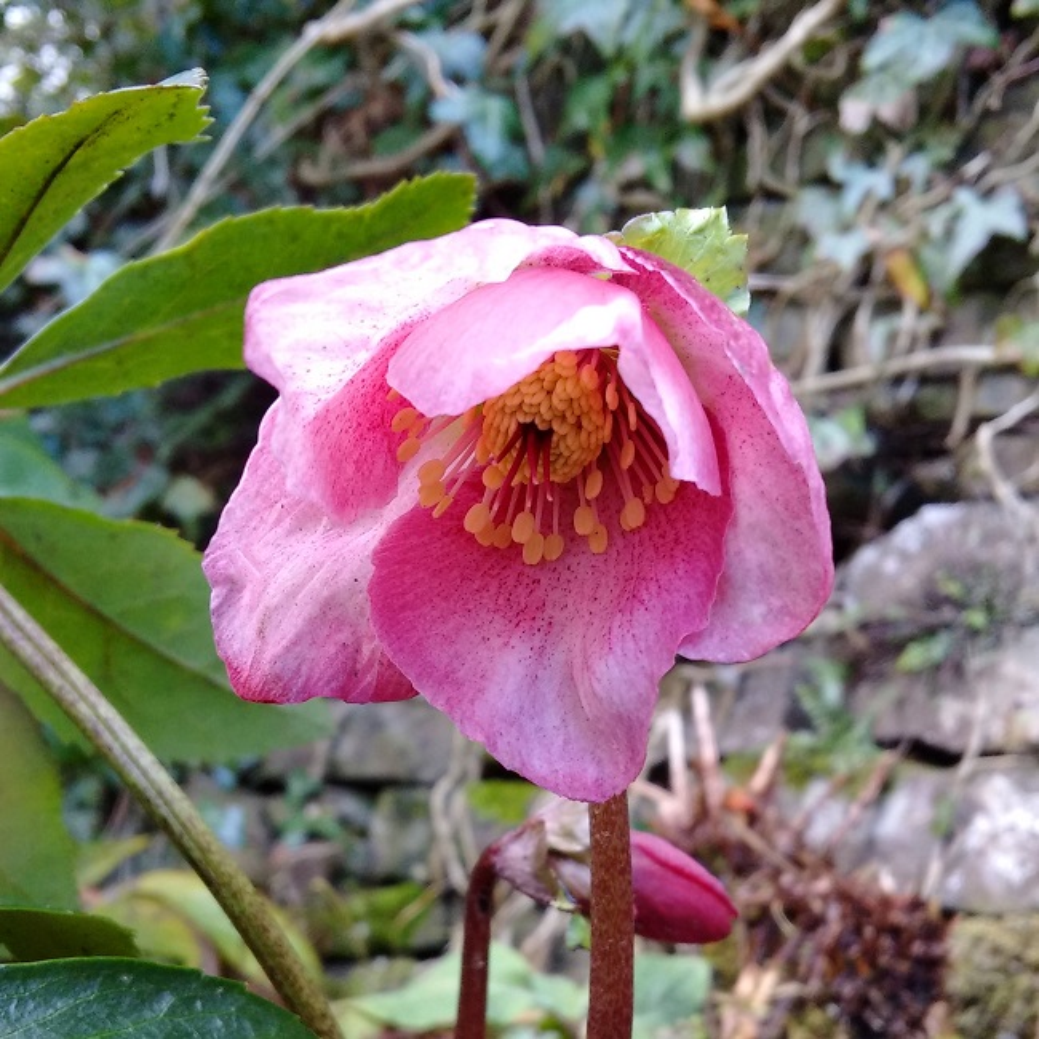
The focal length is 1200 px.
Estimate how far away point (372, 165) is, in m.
0.809
